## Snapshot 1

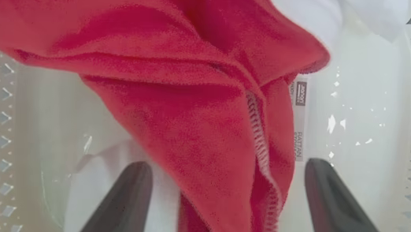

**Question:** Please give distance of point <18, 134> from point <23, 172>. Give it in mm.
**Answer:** The direct distance between point <18, 134> and point <23, 172> works out to 21 mm.

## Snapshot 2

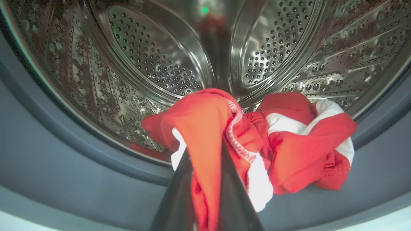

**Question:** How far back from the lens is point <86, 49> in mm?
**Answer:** From the lens, point <86, 49> is about 311 mm away.

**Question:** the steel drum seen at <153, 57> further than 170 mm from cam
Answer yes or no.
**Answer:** yes

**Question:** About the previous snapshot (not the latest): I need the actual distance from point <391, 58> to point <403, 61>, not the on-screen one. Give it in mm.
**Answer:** The real-world distance between point <391, 58> and point <403, 61> is approximately 7 mm.

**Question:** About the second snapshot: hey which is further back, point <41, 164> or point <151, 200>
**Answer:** Of point <41, 164> and point <151, 200>, the more remote from the camera is point <151, 200>.

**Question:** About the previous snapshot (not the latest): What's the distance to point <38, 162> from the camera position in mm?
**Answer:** From where the picture was taken, point <38, 162> is about 219 mm away.

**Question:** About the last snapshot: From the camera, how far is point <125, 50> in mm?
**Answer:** Along the camera's viewing axis, point <125, 50> is 390 mm out.

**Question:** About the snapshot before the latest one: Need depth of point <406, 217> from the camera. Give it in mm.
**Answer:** The photo places point <406, 217> at a depth of 193 mm.

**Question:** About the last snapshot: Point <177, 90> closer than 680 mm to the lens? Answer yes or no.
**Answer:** yes

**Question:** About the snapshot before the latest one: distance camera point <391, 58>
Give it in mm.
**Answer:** Point <391, 58> has a depth from the camera of 219 mm.

